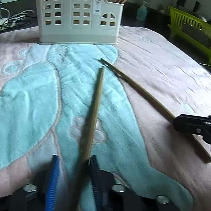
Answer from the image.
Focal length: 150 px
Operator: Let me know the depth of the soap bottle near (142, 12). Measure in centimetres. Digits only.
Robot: 91.2
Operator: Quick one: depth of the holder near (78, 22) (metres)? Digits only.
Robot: 0.291
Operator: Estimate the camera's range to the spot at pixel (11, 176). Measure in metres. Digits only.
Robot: 0.097
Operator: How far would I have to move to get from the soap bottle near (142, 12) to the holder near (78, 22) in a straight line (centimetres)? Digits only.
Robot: 86.6
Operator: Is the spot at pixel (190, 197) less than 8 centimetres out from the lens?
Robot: No.
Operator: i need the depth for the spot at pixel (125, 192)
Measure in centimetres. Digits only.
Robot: 7.2
